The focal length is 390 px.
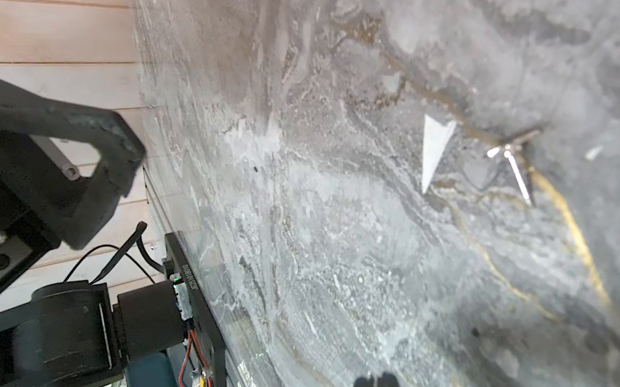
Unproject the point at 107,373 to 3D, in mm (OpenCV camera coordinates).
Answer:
(-169, 144, 380)

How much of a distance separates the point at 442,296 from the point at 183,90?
281 mm

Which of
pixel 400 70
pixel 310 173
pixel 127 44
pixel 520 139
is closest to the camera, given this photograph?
pixel 520 139

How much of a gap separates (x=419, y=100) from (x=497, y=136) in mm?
25

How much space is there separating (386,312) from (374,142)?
2.00 inches

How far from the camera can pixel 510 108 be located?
72mm

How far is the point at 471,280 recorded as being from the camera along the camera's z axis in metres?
0.090

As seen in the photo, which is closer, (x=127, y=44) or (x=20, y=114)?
(x=20, y=114)

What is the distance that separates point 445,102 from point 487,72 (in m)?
0.013

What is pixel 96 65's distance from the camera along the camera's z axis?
614 millimetres

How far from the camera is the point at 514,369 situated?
0.082 metres

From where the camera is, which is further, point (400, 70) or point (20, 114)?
point (20, 114)

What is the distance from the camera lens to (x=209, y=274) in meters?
0.354

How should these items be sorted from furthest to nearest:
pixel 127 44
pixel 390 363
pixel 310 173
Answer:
pixel 127 44 → pixel 310 173 → pixel 390 363

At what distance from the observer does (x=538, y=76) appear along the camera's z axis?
66mm

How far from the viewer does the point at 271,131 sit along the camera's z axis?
0.184 meters

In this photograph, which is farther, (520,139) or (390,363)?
(390,363)

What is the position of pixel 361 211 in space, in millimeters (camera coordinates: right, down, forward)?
(17, 5, 127)

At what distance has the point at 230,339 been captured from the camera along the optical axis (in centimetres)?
32.9

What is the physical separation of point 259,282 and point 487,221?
6.90 inches

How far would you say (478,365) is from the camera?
0.092 meters

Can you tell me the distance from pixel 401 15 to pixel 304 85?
0.191ft

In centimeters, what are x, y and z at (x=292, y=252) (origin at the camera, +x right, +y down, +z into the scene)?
(-0.7, 2.5, 18.6)
